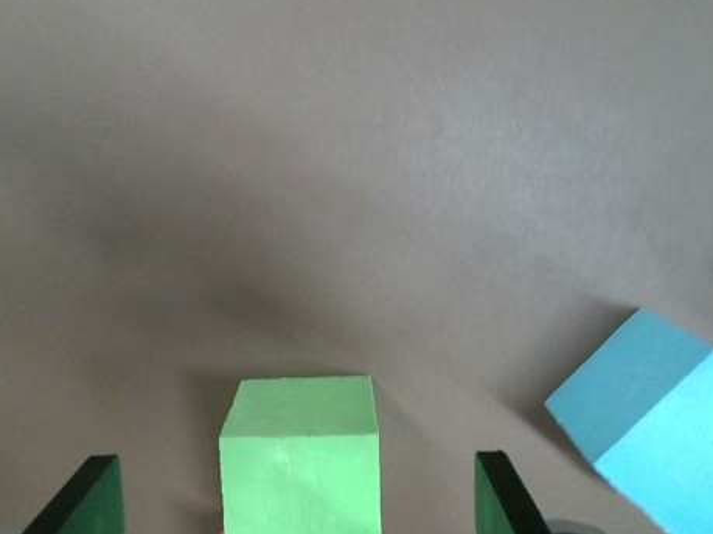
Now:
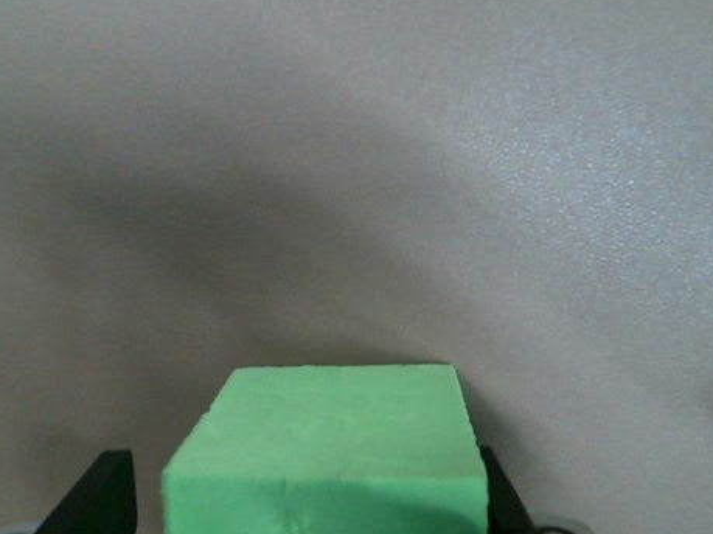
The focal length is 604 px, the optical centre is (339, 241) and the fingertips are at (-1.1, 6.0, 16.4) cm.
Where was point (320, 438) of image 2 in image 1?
[296, 418]
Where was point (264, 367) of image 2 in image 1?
[259, 379]
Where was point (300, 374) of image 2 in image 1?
[281, 383]
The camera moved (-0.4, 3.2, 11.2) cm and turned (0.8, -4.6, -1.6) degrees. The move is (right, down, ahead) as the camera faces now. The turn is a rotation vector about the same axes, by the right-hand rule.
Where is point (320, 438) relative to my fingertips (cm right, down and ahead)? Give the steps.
Same point in image 1: (296, 418)
Lens distortion: too large to triangulate
Estimated depth ~ 11.5 cm
Right of the camera = (x - centre x) * depth / focal length = (320 - 339) * 11.5 / 604 = -0.4 cm
Down from the camera = (y - centre y) * depth / focal length = (438 - 241) * 11.5 / 604 = 3.8 cm
Offset = (right, down, depth) - fingertips = (-0.4, 3.8, 11.5) - (-1.1, 6.0, 16.4) = (0.7, -2.2, -4.9) cm
Would closing now pinch that exact spot? no
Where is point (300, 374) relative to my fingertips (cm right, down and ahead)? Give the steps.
Same point in image 1: (281, 383)
Lens distortion: too large to triangulate
Estimated depth ~ 15.0 cm
Right of the camera = (x - centre x) * depth / focal length = (300 - 339) * 15.0 / 604 = -1.0 cm
Down from the camera = (y - centre y) * depth / focal length = (374 - 241) * 15.0 / 604 = 3.3 cm
Offset = (right, down, depth) - fingertips = (-1.0, 3.3, 15.0) - (-1.1, 6.0, 16.4) = (0.1, -2.7, -1.4) cm
Would closing now pinch that exact spot? no
